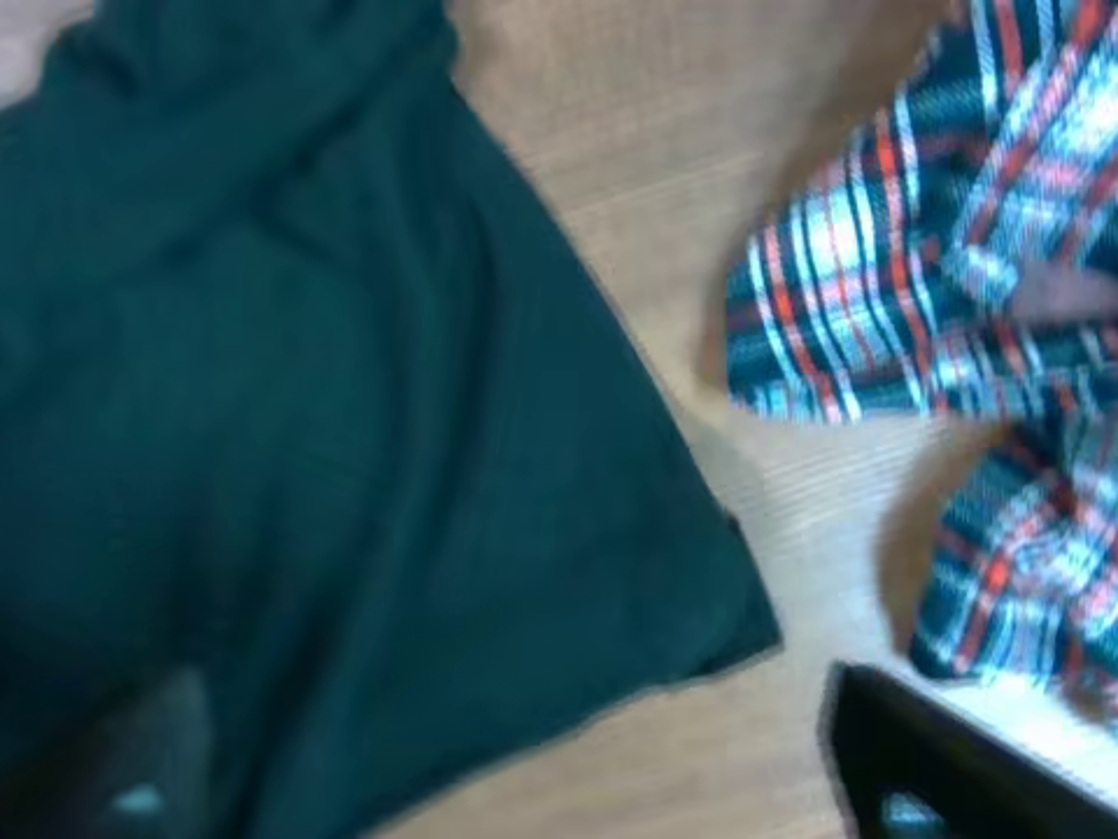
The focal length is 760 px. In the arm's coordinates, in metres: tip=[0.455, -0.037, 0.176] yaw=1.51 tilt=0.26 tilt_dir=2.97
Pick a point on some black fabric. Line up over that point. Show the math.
Black fabric: at (238, 432)
Spot straight below the gripper: (520, 428)
Offset right in the image ~ -0.103 m
Offset up in the image ~ -0.003 m
Image right, in the arm's axes = (cos(yaw), sin(yaw)) = (cos(1.51), sin(1.51)) = (0.061, 0.998)
Image up, in the arm's axes = (-sin(yaw), cos(yaw)) = (-0.998, 0.061)
Move = offset right * image right + offset up * image up = -0.103 * (0.061, 0.998) + (-0.003) * (-0.998, 0.061) = (-0.003, -0.103) m
New position = tip + move = (0.455, -0.037) + (-0.003, -0.103) = (0.452, -0.140) m
Distance to move = sqrt((-0.003)**2 + (-0.103)**2) = 0.103 m
Lined up to begin with (within 0.02 m)? 0.103 >= 0.02, so no
